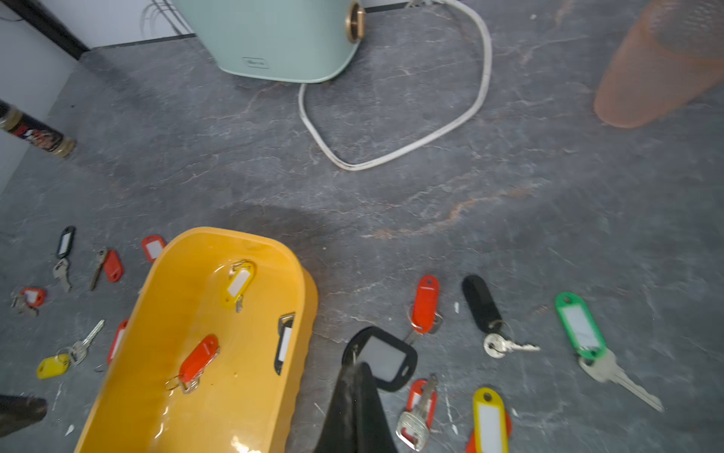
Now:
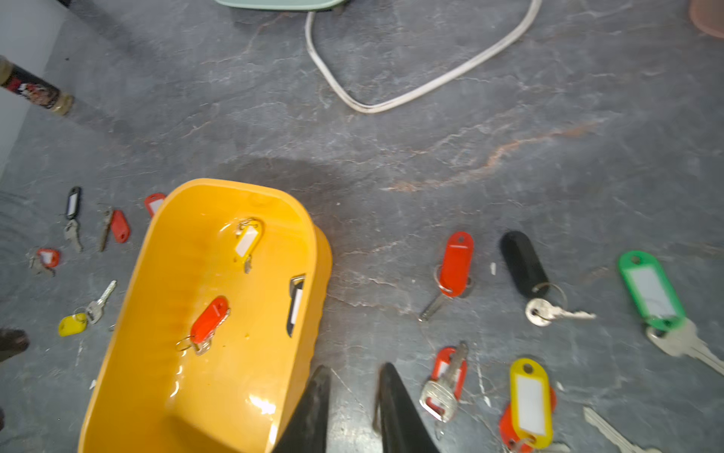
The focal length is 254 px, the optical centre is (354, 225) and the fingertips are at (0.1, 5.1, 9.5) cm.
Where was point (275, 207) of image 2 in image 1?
[267, 251]
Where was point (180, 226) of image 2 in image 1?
[178, 269]
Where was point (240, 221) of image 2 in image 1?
[233, 262]
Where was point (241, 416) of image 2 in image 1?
out of view
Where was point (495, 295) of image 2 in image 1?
[458, 330]
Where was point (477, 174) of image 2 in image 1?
[441, 225]
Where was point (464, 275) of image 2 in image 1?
[432, 313]
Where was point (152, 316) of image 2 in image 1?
[146, 358]
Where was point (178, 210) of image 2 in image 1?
[178, 255]
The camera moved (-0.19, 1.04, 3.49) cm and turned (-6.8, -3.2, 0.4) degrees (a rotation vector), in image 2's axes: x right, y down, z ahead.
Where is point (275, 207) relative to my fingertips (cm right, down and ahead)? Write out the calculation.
Match in image 1: (267, 251)
Lens distortion: small, but non-square pixels can throw off triangulation
Depth by eye ≈ 23.2 cm
Right of the camera ≈ -7.3 cm
Down from the camera ≈ -1.5 cm
Offset = (right, down, depth) - fingertips = (-7.3, -1.5, 23.2) - (0.1, 5.1, 9.5) = (-7.4, -6.6, 13.7) cm
Is that point where the fingertips would close? no
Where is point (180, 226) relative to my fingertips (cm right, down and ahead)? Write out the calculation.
Match in image 1: (178, 269)
Lens distortion: small
Without the rotation = (178, 269) rotated by (6.8, 3.2, -0.4) degrees = (201, 239)
Disparity in x = 201 - 180 = 21 px
Pixels from centre = 201 - 354 = -153 px
Depth = (focal length * move right - pixels from centre * move ahead) / disparity = (254 * (-0.19) - (-153) * 3.49) / 21 = (-48.26 - (-533.97)) / 21 = 485.71 / 21 = 23.1 cm
Right of the camera = (x - centre x) * depth / focal length = (180 - 354) * 23.1 / 254 = -15.8 cm
Down from the camera = (y - centre y) * depth / focal length = (226 - 225) * 23.1 / 254 = 0.1 cm
Offset = (right, down, depth) - fingertips = (-15.8, 0.1, 23.1) - (0.1, 5.1, 9.5) = (-15.9, -5.0, 13.6) cm
Is that point where the fingertips would close? no
